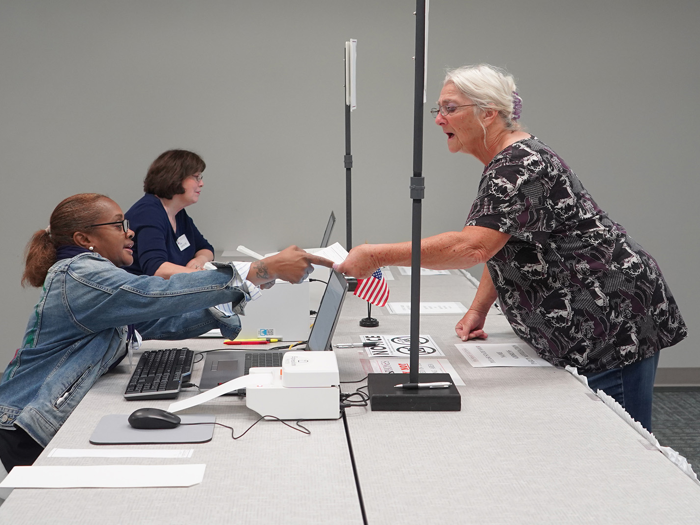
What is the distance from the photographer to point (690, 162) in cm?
410

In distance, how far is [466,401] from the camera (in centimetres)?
163

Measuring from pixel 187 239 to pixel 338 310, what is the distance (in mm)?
1643

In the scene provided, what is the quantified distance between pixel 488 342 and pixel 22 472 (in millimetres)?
1424

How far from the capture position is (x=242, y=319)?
2.21 m

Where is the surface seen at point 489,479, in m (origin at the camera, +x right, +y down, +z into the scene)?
(0.26, 0.41, 1.24)

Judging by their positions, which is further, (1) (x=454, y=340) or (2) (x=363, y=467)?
(1) (x=454, y=340)

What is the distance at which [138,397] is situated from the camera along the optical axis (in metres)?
1.61

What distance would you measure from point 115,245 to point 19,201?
250 cm

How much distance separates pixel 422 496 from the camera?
1172 mm

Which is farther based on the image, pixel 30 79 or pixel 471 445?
pixel 30 79

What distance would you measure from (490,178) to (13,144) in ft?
10.6

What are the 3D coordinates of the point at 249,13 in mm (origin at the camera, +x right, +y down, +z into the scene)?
(-593, -1465, 3862)

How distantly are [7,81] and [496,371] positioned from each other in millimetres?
3388

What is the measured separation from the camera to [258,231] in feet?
13.4

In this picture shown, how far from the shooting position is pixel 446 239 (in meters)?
1.70

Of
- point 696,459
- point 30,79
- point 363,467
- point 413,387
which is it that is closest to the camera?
point 363,467

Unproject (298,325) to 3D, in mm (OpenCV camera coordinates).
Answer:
(-172, 213, 2207)

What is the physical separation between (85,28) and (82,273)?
275 cm

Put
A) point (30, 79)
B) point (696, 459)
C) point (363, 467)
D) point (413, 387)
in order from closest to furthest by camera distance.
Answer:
point (363, 467) < point (413, 387) < point (696, 459) < point (30, 79)

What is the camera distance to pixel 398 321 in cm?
248

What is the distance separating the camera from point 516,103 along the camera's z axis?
1877 mm

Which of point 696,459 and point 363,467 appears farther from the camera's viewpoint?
point 696,459
